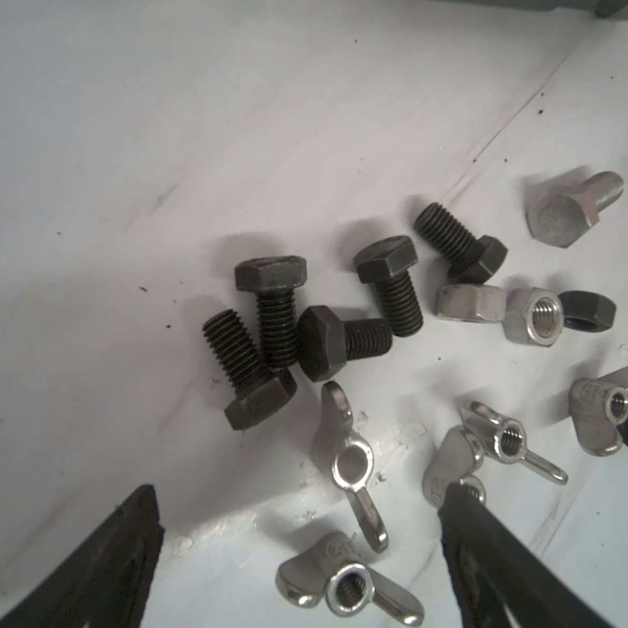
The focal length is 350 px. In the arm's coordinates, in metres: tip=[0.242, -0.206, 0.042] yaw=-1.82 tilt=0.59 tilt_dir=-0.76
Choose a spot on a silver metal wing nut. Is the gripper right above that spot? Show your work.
Silver metal wing nut: at (340, 450)
Where the gripper would land: (267, 458)
Offset right in the picture: about 0.021 m
Offset up in the picture: about 0.005 m
Picture right, in the arm's axes = (cos(yaw), sin(yaw)) = (cos(-1.82), sin(-1.82)) = (-0.247, -0.969)
Picture up, in the arm's axes = (-sin(yaw), cos(yaw)) = (0.969, -0.247)
Move = offset right * picture right + offset up * picture up = 0.021 * (-0.247, -0.969) + 0.005 * (0.969, -0.247) = (0.000, -0.022) m
New position = tip + move = (0.242, -0.206) + (0.000, -0.022) = (0.242, -0.228) m
Length of the move = sqrt(0.000^2 + (-0.022)^2) = 0.022 m
Lined up (within 0.02 m)? 0.022 >= 0.02, so no
